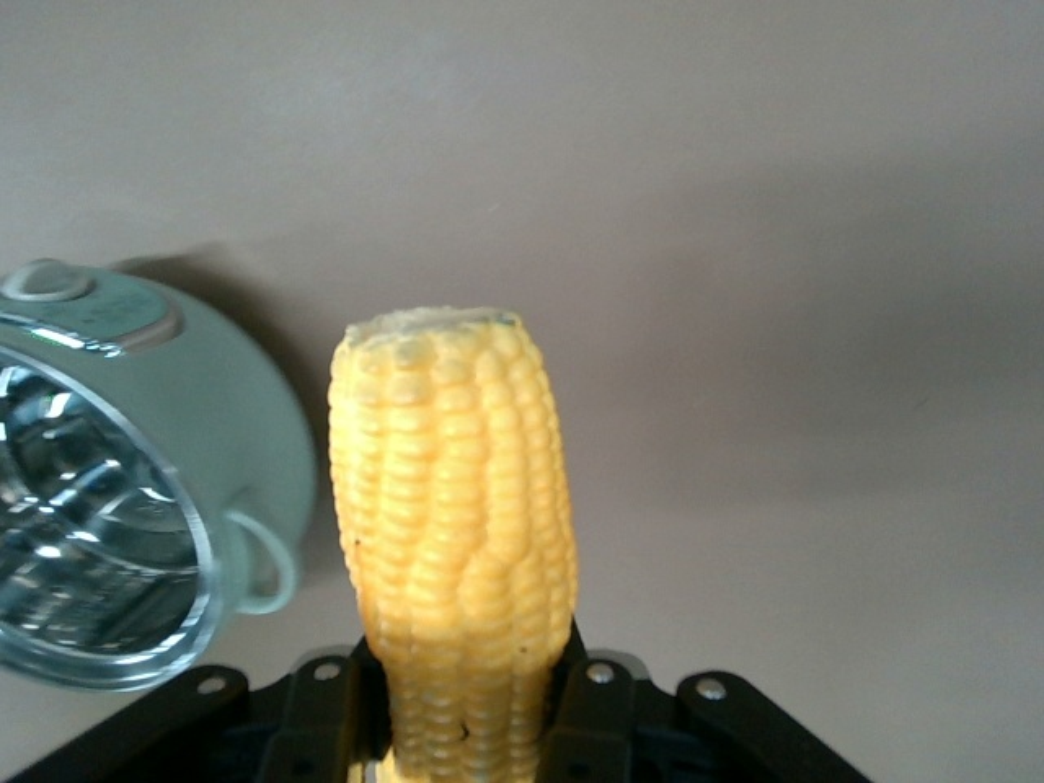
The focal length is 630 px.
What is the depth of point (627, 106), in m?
0.34
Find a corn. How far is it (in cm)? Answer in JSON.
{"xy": [447, 468], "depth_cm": 10.0}
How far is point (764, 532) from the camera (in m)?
0.43
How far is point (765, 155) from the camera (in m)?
0.34
